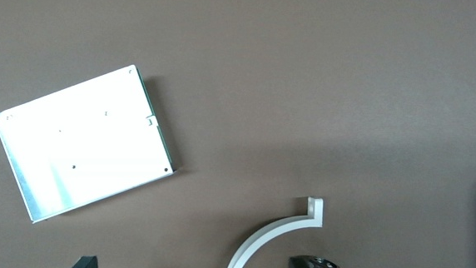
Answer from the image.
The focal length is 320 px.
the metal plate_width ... 5.1 inches
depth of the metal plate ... 10.7 inches
